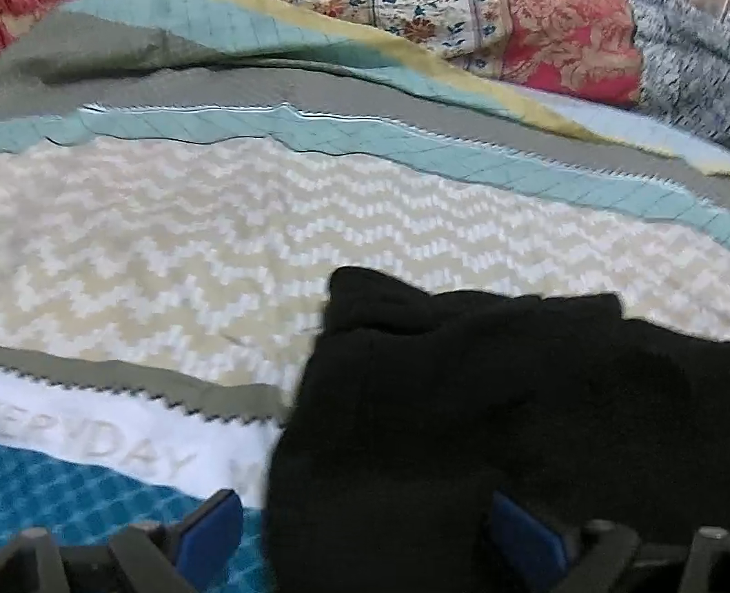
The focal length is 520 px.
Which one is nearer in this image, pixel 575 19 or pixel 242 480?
pixel 242 480

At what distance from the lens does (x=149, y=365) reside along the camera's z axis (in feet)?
0.786

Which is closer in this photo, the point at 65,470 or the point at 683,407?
the point at 65,470

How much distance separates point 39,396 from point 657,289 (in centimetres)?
42.0

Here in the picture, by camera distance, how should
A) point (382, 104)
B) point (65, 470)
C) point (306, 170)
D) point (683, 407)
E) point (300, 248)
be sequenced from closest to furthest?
point (65, 470), point (683, 407), point (300, 248), point (306, 170), point (382, 104)

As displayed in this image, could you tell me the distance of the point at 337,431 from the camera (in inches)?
7.80

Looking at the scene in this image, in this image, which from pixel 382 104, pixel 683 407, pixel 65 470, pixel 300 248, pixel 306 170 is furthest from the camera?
pixel 382 104

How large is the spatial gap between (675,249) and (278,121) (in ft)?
1.278

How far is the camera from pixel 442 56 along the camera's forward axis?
2.022 ft

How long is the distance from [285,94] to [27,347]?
39.9 cm

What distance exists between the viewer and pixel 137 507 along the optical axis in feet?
0.600

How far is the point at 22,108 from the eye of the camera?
0.505 meters

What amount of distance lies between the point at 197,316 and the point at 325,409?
103mm

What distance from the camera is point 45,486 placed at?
0.589 ft

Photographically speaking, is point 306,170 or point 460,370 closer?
point 460,370

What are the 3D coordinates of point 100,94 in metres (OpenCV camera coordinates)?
(-0.315, -0.256, 0.529)

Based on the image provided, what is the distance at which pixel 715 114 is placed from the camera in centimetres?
67.3

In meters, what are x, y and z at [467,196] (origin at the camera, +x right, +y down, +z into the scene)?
(0.085, -0.086, 0.422)

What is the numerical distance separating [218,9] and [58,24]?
0.809 feet

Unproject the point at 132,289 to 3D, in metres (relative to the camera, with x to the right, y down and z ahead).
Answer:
(-0.135, -0.007, 0.277)

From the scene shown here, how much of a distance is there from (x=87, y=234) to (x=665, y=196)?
1.751ft

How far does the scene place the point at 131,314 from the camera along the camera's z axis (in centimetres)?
26.4

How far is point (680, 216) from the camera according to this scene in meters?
0.448
